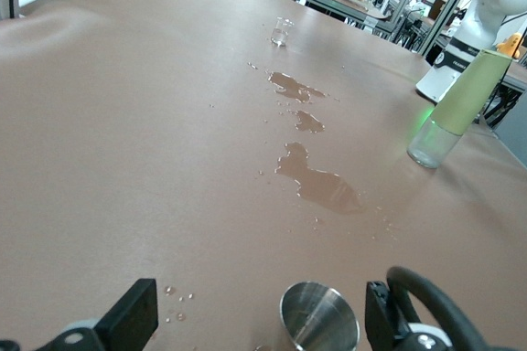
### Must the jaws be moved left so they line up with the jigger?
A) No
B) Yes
A)

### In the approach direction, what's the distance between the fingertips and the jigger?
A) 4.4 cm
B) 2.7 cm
A)

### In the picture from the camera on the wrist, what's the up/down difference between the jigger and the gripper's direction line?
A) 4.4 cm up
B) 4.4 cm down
B)

